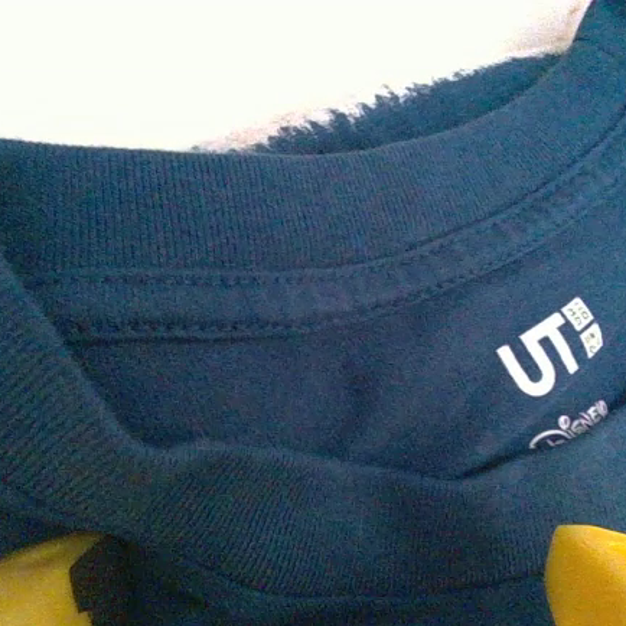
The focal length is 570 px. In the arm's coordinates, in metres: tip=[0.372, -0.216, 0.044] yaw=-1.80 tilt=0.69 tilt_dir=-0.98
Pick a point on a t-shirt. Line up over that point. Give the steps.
T-shirt: pixel (329, 364)
Spot straight below the gripper: (334, 556)
Offset right in the picture: about 0.001 m
Offset up in the picture: about 0.032 m
Picture right, in the arm's axes = (cos(yaw), sin(yaw)) = (cos(-1.80), sin(-1.80)) = (-0.227, -0.974)
Picture up, in the arm's axes = (-sin(yaw), cos(yaw)) = (0.974, -0.227)
Move = offset right * picture right + offset up * picture up = 0.001 * (-0.227, -0.974) + 0.032 * (0.974, -0.227) = (0.031, -0.008) m
New position = tip + move = (0.372, -0.216) + (0.031, -0.008) = (0.403, -0.224) m
Length of the move = sqrt(0.031^2 + (-0.008)^2) = 0.032 m
Lined up before the move (within 0.02 m)? 0.032 >= 0.02, so no
